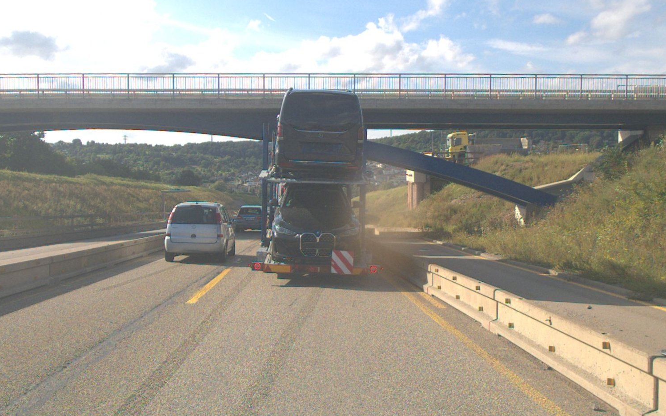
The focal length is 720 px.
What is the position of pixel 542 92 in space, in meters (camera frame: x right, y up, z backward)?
(12.21, 6.43, -42.38)

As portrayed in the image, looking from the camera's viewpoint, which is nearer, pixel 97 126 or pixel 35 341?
pixel 35 341

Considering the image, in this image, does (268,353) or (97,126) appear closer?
(268,353)

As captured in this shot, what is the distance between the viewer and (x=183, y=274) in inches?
629

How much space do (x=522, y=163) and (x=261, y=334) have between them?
5460 centimetres

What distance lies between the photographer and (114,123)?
41426 mm

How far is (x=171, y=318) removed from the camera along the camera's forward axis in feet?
31.6

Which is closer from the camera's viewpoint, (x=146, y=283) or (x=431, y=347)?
(x=431, y=347)

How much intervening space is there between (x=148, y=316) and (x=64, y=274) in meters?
5.17

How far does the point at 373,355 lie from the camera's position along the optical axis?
7510mm

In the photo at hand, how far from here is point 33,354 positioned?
7.07m

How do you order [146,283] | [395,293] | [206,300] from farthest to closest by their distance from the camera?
[146,283] > [395,293] > [206,300]

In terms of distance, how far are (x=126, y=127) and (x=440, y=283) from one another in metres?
37.7

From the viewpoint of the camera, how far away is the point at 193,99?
4211 centimetres

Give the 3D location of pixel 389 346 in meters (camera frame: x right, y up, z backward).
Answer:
(0.62, -1.46, -7.96)

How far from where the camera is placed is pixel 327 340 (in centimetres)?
833

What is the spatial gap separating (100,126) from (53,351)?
136ft

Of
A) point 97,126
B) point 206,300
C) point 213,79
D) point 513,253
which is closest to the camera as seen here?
point 206,300

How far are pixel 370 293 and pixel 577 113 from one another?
32528mm

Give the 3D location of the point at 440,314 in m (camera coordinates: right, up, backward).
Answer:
(1.55, -1.47, -10.50)

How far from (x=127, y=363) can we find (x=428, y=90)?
121 ft

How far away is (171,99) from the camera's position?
4208 centimetres

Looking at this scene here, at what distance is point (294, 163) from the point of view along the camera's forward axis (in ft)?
46.8
